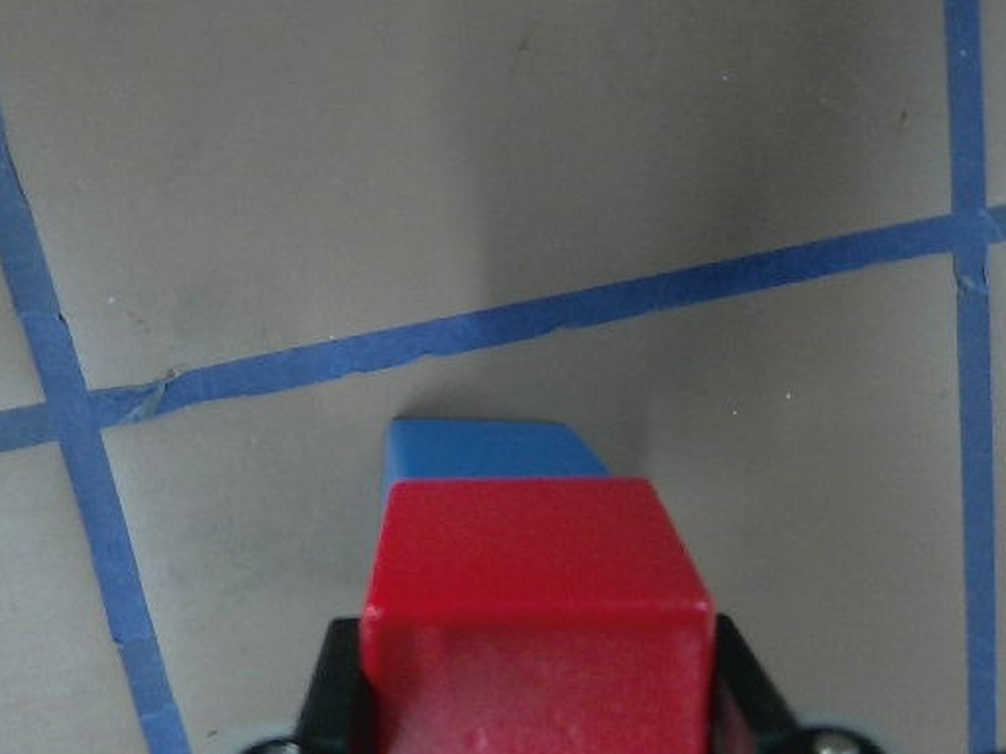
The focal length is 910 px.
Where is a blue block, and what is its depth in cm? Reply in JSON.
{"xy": [427, 448], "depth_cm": 21.4}
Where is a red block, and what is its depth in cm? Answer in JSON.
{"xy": [537, 629], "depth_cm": 13.3}
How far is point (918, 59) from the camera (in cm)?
23.2
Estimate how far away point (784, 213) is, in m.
0.24
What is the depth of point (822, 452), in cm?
25.3
